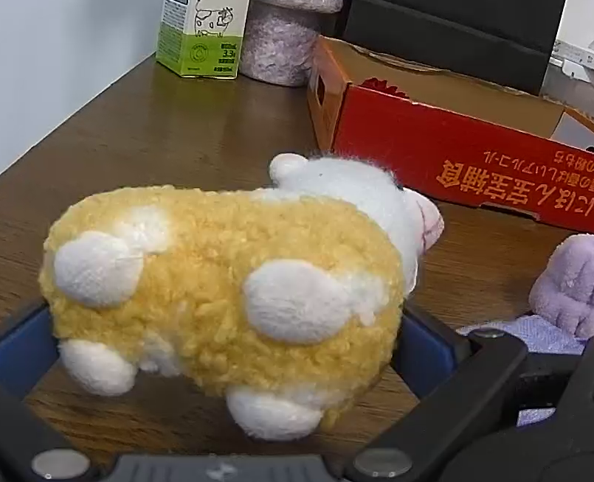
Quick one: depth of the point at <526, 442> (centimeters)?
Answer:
about 6.7 cm
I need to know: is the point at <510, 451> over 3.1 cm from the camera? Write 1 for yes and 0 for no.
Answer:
1
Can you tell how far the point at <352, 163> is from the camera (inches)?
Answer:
about 7.1 in
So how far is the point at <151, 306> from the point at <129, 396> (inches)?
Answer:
about 3.4 in
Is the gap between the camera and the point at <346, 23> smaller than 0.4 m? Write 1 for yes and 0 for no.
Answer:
0
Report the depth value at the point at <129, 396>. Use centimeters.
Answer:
about 18.7 cm
